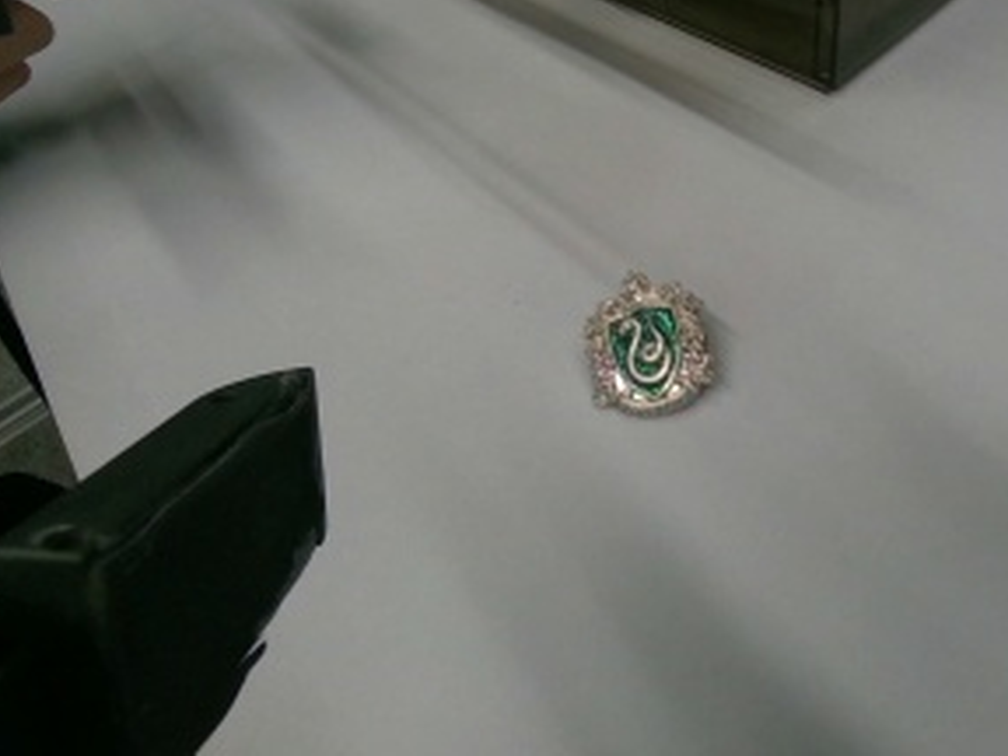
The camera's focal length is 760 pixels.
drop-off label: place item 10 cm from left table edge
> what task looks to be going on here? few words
Probably picking up a small badge
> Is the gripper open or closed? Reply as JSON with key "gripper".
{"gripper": "open"}
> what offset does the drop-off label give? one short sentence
The label gives an offset of 10 cm.
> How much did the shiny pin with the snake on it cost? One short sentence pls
I can't tell its price from the photo.
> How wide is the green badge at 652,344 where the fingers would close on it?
About 1.3 in.
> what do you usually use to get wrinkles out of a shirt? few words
A clothes iron
